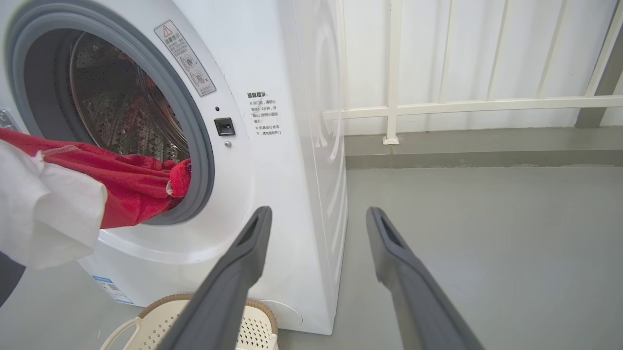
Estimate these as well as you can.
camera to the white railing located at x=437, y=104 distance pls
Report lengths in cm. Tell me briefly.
The camera is 95 cm from the white railing located at x=437, y=104.

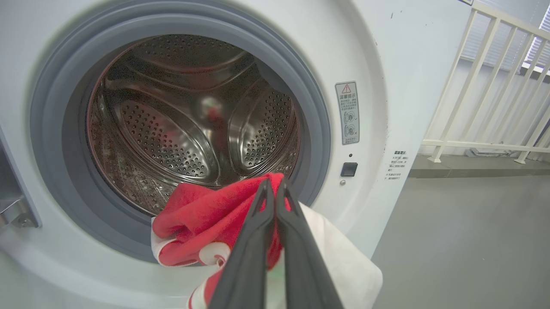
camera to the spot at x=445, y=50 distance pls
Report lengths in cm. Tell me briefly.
The camera is 24 cm from the spot at x=445, y=50.

